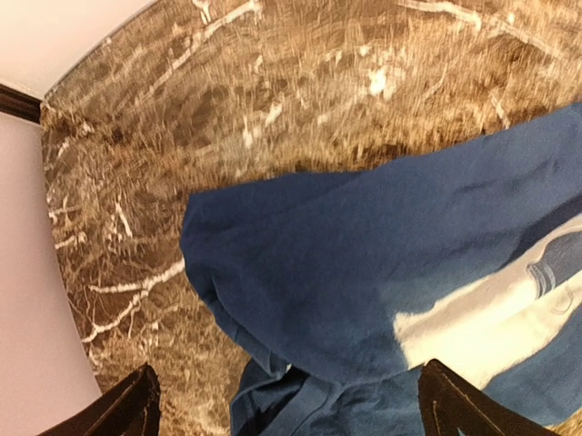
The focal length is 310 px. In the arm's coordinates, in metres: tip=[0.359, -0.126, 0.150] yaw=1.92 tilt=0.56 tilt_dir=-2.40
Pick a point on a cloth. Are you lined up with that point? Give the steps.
Cloth: at (346, 277)
Where the gripper would land: (333, 307)
Error right in the image ≈ 0.013 m
Error up in the image ≈ 0.027 m
Image right, in the arm's axes = (cos(yaw), sin(yaw)) = (cos(1.92), sin(1.92)) = (-0.342, 0.940)
Image up, in the arm's axes = (-sin(yaw), cos(yaw)) = (-0.940, -0.342)
Move = error right × image right + error up × image up = 0.013 × (-0.342, 0.940) + 0.027 × (-0.940, -0.342) = (-0.030, 0.003) m
New position = tip + move = (0.359, -0.126) + (-0.030, 0.003) = (0.329, -0.123) m
Length of the move = √((-0.030)² + 0.003²) = 0.030 m
Lined up (within 0.02 m)? 0.030 ≥ 0.02, so no
